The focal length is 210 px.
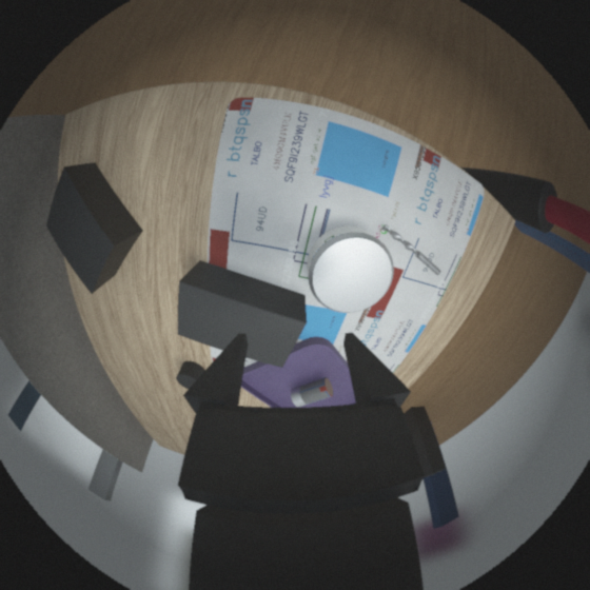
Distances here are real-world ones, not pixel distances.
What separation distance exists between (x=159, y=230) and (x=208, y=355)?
7.82 inches

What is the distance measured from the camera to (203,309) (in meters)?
0.188

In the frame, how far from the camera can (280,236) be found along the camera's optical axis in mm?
205

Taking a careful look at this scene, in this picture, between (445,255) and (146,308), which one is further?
(146,308)

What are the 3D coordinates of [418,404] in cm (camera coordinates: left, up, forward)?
(-136.7, -120.4, 181.9)

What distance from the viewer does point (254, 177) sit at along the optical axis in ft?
0.571

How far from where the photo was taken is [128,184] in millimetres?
166

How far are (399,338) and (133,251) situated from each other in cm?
38.7

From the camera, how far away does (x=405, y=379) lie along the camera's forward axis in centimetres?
33.6

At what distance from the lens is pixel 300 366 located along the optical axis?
0.985ft

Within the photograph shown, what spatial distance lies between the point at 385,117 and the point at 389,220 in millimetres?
886

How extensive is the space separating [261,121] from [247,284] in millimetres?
164

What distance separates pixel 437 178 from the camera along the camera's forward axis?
164mm

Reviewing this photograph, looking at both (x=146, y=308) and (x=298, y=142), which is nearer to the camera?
(x=298, y=142)

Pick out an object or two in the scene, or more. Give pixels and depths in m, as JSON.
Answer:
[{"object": "can", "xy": [349, 269], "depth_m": 0.185}, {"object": "tray", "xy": [300, 374], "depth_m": 0.311}, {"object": "cap", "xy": [189, 373], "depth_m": 0.288}, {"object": "battery", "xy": [312, 392], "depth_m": 0.295}, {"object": "box", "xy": [239, 309], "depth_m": 0.187}]

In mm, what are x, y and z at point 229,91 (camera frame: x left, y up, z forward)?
(63, 195, 125)

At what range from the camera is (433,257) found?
21.1 cm

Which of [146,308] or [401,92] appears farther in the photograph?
[401,92]
